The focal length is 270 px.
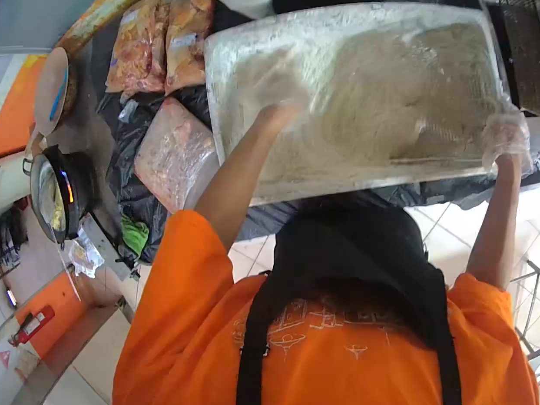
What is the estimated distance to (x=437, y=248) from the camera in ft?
4.227

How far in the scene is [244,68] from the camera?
54.9 cm

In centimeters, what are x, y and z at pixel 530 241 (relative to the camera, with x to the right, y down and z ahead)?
(162.6, 23.1, 107.6)

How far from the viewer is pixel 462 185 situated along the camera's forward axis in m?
0.497

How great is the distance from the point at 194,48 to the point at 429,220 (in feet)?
4.554

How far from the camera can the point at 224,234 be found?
359mm

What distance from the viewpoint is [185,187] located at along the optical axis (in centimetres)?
65.0

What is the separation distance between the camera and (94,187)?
774mm

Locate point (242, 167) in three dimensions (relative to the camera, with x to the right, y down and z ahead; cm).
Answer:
(-4.1, -5.0, 38.2)

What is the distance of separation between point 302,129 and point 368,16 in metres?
0.276

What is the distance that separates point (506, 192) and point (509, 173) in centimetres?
3.0

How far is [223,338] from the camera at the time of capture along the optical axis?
8.48 inches

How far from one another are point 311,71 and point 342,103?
0.101 m

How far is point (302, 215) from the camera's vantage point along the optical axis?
0.602 meters

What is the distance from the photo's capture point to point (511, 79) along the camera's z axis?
0.360 m

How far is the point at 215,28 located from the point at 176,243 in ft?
1.605

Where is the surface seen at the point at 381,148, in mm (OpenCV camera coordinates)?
(215, -109, 487)
